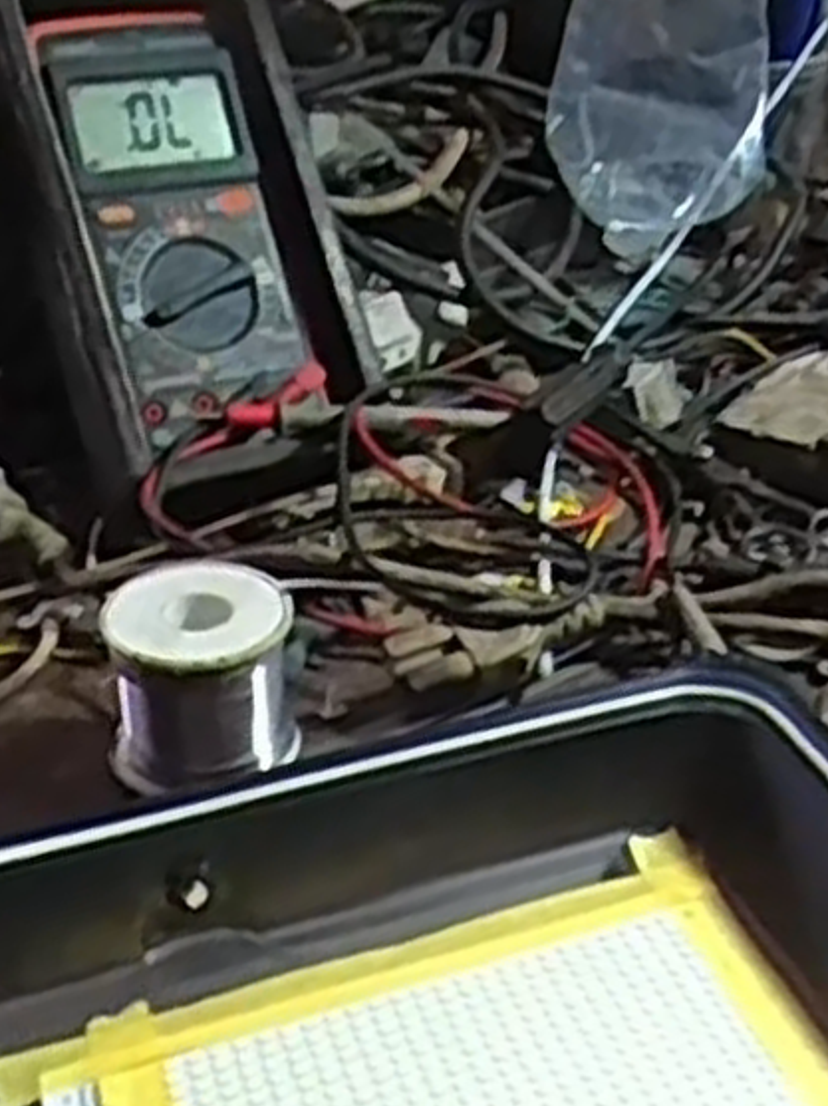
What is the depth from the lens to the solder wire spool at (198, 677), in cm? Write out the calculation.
Edges: (188, 561), (187, 789)
Physical span across the line of sight ≈ 6.4 cm
Span in the image = √((188 − 187)² + (789 − 561)²) = 228 px
Focal length ≈ 1530 px
Depth = focal length × physical span / span in the image = 1530 × 6.4 / 228 = 42.9 cm
